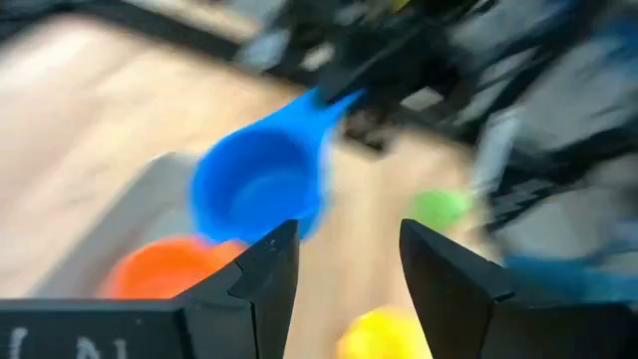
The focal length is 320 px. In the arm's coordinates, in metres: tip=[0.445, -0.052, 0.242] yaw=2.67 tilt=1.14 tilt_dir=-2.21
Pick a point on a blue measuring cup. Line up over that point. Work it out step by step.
Blue measuring cup: at (257, 188)
Going straight down, the gripper lands: below the picture
Gap right in the picture ≈ -0.029 m
Gap up in the picture ≈ 0.081 m
Picture right, in the arm's axes = (cos(yaw), sin(yaw)) = (cos(2.67), sin(2.67)) = (-0.891, 0.454)
Picture up, in the arm's axes = (-sin(yaw), cos(yaw)) = (-0.454, -0.891)
Move = gap right × picture right + gap up × picture up = -0.029 × (-0.891, 0.454) + 0.081 × (-0.454, -0.891) = (-0.011, -0.085) m
New position = tip + move = (0.445, -0.052) + (-0.011, -0.085) = (0.434, -0.137) m
Distance to move = √((-0.011)² + (-0.085)²) = 0.086 m
Already lined up (within 0.02 m)? 0.086 ≥ 0.02, so no
